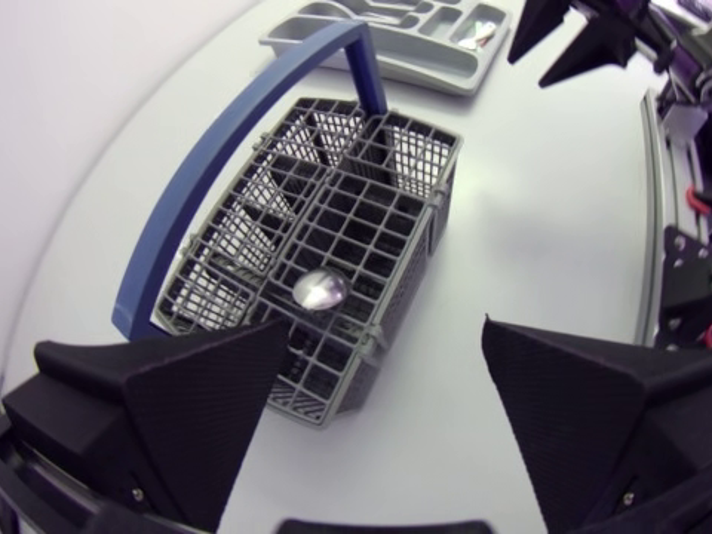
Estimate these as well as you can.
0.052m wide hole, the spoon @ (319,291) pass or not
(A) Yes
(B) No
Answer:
(A) Yes
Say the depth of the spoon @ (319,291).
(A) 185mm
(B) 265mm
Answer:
(A) 185mm
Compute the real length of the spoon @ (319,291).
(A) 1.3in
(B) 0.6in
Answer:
(A) 1.3in
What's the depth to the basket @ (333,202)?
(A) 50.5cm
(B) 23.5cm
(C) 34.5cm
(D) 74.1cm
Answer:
(B) 23.5cm
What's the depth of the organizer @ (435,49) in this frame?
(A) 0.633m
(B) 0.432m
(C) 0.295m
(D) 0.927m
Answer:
(B) 0.432m
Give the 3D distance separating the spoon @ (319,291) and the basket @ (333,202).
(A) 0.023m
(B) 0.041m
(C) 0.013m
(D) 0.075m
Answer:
(D) 0.075m
